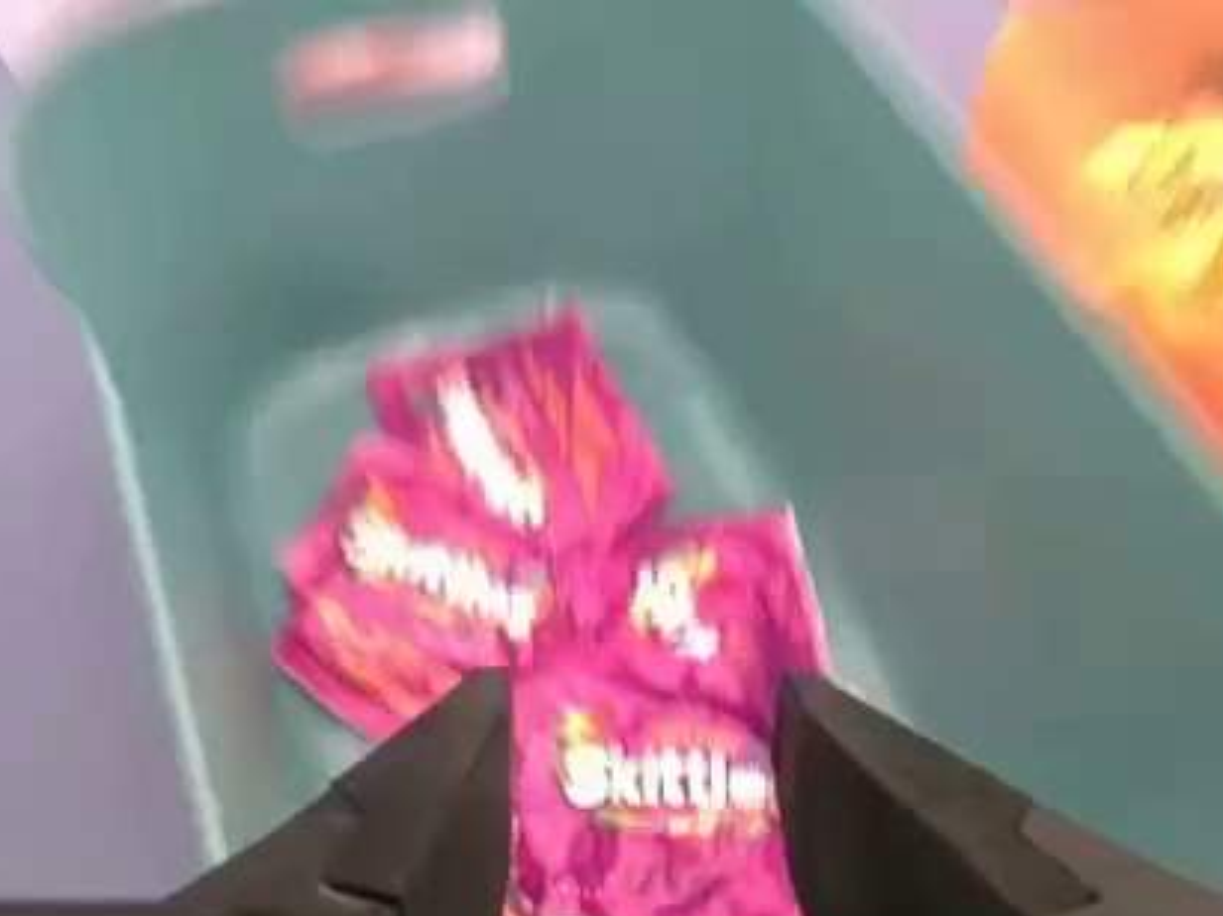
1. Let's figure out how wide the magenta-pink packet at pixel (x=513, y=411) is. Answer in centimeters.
6.1 centimeters.
